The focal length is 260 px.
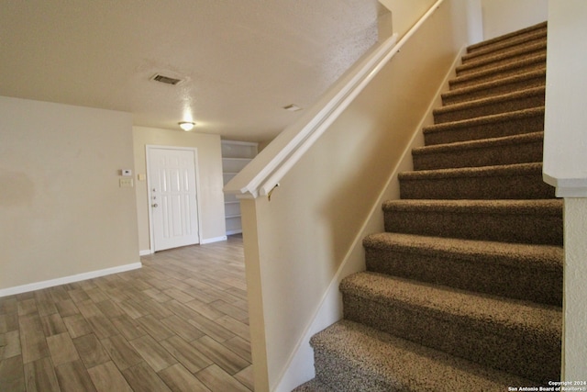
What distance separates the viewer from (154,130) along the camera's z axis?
493 cm

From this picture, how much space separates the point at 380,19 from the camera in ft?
6.61

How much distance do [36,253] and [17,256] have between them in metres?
0.15

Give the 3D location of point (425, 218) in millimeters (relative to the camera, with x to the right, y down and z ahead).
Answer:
(755, 132, 1519)

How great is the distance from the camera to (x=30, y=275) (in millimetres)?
3148

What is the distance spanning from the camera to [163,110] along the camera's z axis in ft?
12.8

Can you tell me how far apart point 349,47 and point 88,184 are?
12.0ft

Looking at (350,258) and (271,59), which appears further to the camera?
(271,59)

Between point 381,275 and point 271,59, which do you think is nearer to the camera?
point 381,275

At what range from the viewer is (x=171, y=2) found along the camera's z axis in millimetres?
1725

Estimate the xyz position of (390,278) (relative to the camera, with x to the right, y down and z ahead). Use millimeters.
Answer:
(496, 423, 1356)

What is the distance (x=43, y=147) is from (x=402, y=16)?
13.6ft

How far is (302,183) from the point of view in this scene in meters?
1.23

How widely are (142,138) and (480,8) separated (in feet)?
19.6

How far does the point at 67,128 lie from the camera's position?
3385mm

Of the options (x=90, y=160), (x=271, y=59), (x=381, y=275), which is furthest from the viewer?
(x=90, y=160)

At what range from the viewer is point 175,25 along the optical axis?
1949 mm

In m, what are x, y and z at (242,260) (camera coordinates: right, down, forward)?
(-0.79, 1.00, 4.12)

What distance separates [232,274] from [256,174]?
2.73 meters

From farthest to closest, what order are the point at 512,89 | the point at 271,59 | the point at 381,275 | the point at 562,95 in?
the point at 271,59 > the point at 512,89 > the point at 381,275 > the point at 562,95

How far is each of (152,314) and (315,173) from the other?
81.3 inches

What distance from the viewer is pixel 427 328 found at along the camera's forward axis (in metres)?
1.08
